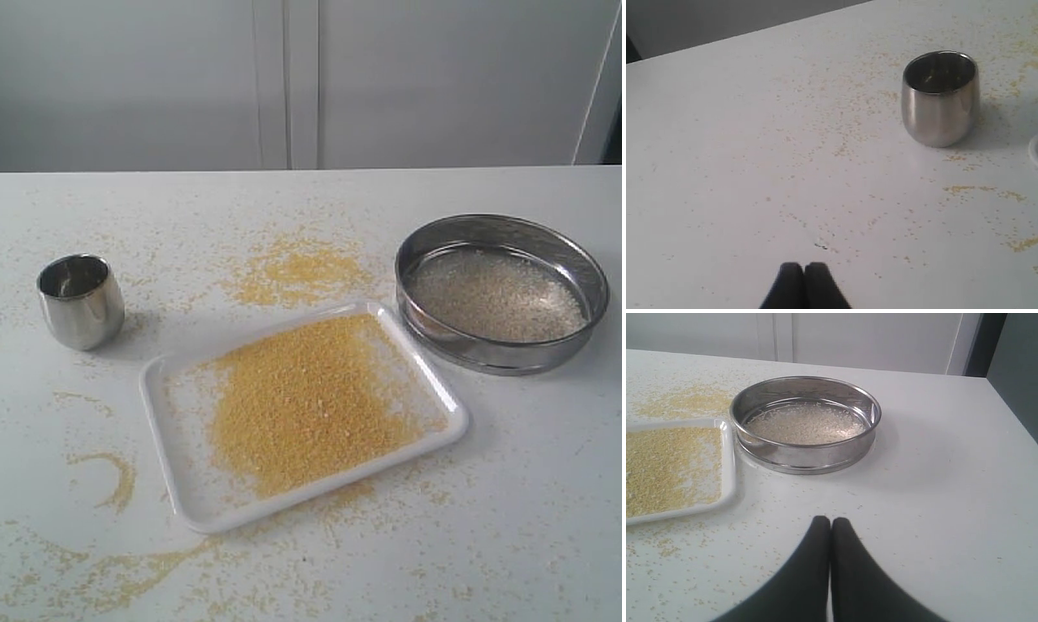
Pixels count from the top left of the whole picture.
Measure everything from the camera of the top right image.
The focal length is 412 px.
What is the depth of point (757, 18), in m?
1.097
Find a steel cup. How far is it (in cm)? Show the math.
Pixel: (940, 98)
Endpoints: (940, 50), (940, 147)
Apparent span = 147 − 50 = 97 px
Actual span ≈ 9.4 cm
Distance from the camera = focal length × actual span ÷ apparent span = 412 × 9.4 ÷ 97 = 39.9 cm
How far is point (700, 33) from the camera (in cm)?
111.7
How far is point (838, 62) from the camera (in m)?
0.574
